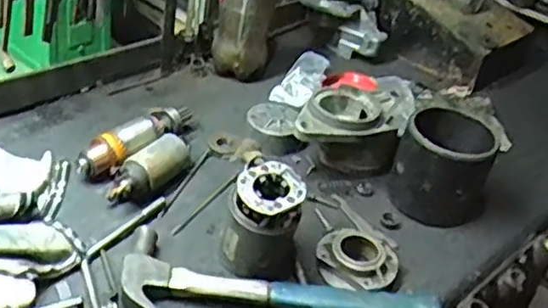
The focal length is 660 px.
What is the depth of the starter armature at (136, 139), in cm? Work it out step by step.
Opposite edges: (80, 174), (186, 107)
True size ≈ 16.8 cm
Size in the image = sqrt((186 - 80)^2 + (174 - 107)^2) = 125 px
Depth = focal length * true size / size in the image = 660 * 16.8 / 125 = 88.7 cm
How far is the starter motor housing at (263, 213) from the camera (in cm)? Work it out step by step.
Opposite edges: (275, 160), (252, 278)
True size ≈ 13.3 cm
Size in the image = sqrt((275 - 252)^2 + (278 - 160)^2) = 120 px
Depth = focal length * true size / size in the image = 660 * 13.3 / 120 = 73.2 cm
